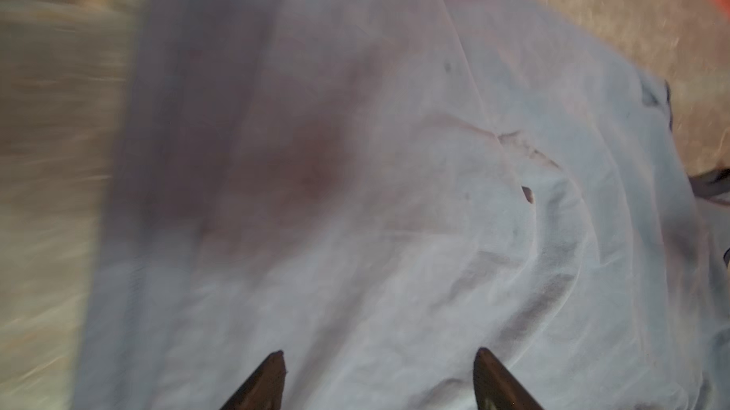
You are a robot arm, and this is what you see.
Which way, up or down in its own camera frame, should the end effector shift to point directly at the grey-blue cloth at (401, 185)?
Up.

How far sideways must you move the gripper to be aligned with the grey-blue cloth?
Right: 1.8cm.

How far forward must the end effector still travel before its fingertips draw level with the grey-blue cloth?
~11.7cm.

